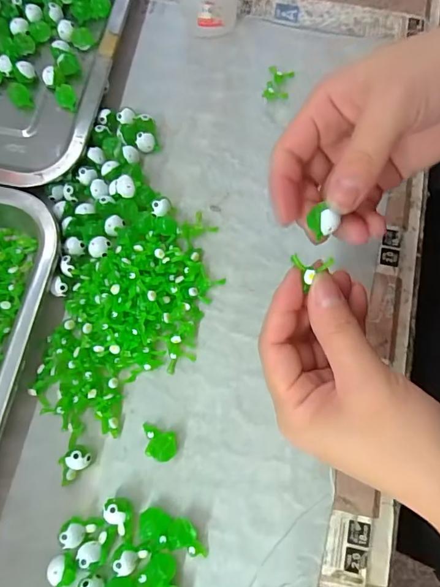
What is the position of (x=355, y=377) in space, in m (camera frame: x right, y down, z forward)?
(0.056, 0.035, 0.178)

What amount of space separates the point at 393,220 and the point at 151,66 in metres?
0.226

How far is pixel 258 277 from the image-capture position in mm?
296

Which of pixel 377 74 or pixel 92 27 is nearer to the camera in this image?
pixel 377 74

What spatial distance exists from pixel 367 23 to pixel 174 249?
254 mm

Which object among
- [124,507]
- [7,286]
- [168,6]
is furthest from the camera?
[168,6]

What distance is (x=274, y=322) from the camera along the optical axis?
0.643ft

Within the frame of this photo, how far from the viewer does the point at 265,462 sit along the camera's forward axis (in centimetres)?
26.4

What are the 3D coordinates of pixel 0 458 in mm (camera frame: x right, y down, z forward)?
(-137, 103, 267)

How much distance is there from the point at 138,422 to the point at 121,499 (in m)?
0.045

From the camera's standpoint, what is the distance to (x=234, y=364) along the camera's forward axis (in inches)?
11.05

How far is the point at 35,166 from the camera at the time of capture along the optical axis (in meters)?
0.324

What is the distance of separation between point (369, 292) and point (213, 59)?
0.226 m

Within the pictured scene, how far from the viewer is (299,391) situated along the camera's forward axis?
0.187 meters

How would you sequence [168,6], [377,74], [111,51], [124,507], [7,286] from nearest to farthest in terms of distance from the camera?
[377,74] < [124,507] < [7,286] < [111,51] < [168,6]

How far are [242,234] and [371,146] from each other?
13.0 centimetres

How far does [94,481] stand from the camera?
0.263 m

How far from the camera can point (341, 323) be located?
18.7 cm

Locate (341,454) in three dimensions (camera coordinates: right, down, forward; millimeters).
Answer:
(51, 67, 178)

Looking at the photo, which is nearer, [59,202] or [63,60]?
[59,202]

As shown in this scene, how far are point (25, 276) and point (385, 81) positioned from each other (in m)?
0.251

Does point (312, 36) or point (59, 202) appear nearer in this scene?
point (59, 202)

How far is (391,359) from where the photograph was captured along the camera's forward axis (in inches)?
11.02
